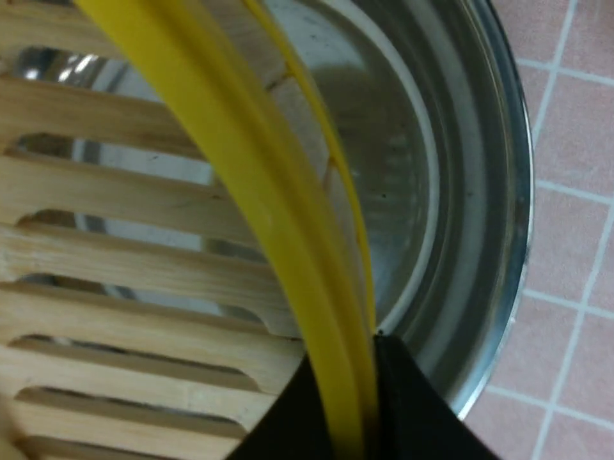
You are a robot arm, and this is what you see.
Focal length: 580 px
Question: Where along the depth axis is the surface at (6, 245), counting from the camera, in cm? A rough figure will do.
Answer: The surface at (6, 245) appears at a camera distance of 13 centimeters.

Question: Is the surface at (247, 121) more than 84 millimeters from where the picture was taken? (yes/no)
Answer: no

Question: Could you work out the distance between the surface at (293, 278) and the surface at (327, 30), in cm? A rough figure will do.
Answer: The vector from the surface at (293, 278) to the surface at (327, 30) has a length of 17 centimeters.

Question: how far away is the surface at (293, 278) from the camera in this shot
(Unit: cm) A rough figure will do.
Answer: In camera coordinates, the surface at (293, 278) has a depth of 7 centimeters.

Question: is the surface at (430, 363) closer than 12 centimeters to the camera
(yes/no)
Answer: no

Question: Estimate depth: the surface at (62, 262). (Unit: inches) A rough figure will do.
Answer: The surface at (62, 262) lies at roughly 5 inches from the camera.

